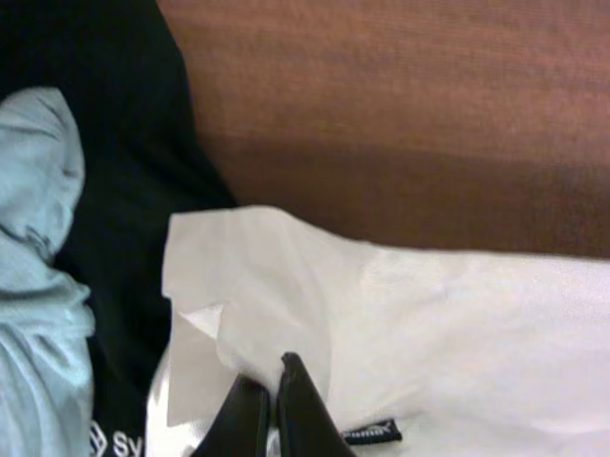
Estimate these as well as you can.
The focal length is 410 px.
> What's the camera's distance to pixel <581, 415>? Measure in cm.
21.9 cm
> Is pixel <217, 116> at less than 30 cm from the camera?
Yes
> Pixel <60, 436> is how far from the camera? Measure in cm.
19.5 cm
